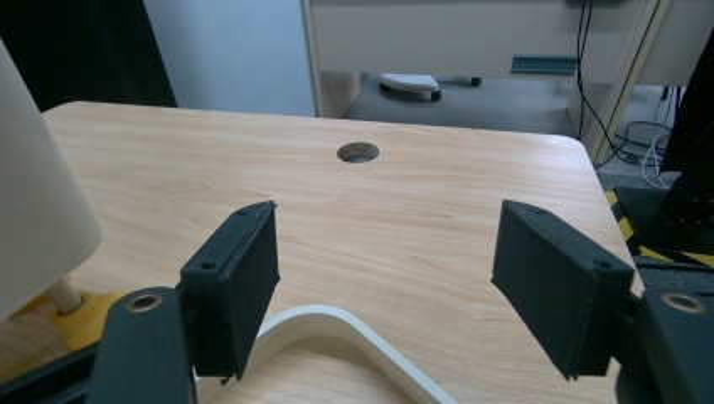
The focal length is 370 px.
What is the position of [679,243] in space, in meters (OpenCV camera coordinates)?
(0.929, 0.119, 1.042)

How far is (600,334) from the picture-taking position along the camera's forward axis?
68 millimetres

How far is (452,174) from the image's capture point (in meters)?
0.380

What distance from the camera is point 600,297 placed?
6.6 cm

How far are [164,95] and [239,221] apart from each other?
1.706 m

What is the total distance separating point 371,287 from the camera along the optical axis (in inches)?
10.57

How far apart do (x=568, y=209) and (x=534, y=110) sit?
1720 millimetres

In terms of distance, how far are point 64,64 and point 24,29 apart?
151 millimetres

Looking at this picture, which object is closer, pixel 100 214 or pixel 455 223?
pixel 455 223

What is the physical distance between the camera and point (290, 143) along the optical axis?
45.8 cm

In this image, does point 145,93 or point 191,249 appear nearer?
point 191,249

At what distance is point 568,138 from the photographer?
0.425 metres

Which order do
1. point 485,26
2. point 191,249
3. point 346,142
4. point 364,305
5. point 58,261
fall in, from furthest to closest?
point 485,26
point 346,142
point 191,249
point 364,305
point 58,261

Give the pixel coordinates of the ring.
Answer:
[337,325]

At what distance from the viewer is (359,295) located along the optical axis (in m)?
0.263

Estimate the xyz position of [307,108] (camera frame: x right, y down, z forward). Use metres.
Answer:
(-0.222, -0.427, 1.673)

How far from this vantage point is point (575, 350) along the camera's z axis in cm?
7.0

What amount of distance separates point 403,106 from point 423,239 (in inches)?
68.67
